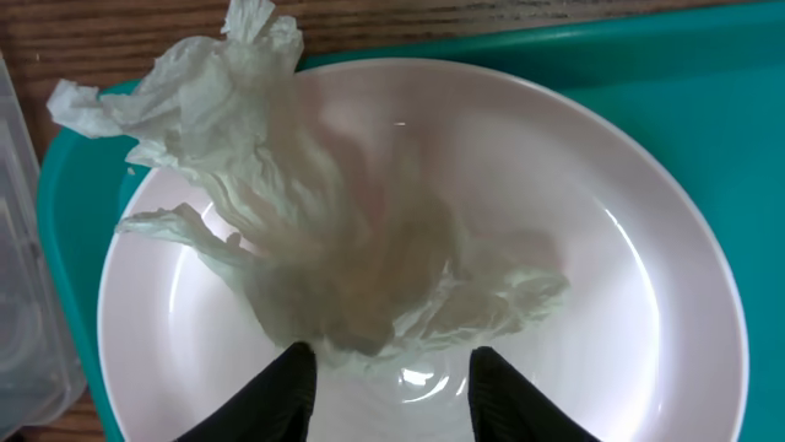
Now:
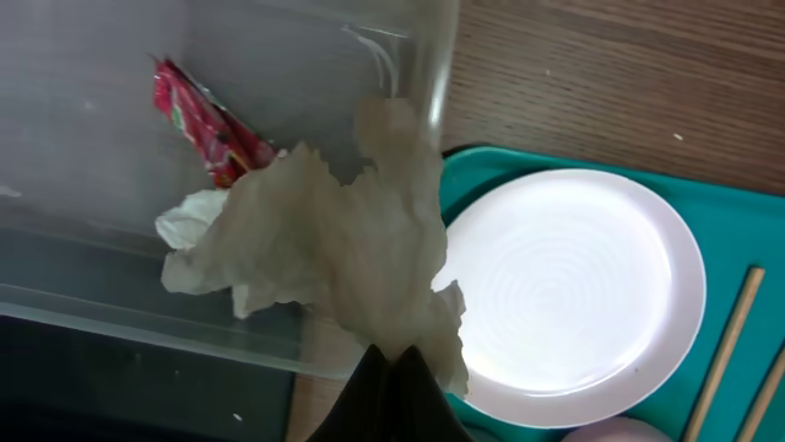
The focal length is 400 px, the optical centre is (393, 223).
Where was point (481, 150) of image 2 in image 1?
hidden
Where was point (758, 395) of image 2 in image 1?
out of view
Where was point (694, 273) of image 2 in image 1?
[684, 258]
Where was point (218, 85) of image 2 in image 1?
out of view
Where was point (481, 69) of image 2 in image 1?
out of view
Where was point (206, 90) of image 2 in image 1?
out of view
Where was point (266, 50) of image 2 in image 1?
out of view
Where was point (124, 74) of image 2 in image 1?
out of view
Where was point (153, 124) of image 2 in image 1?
out of view
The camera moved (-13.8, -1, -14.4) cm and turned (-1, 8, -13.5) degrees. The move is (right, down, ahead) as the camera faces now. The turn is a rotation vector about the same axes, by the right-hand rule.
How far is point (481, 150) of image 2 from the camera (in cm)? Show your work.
Same point in image 1: hidden, so can't triangulate
Estimated depth ≈ 25.2 cm
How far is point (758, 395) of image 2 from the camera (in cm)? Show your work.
Same point in image 1: out of view, so can't triangulate
Estimated depth ≈ 29.3 cm
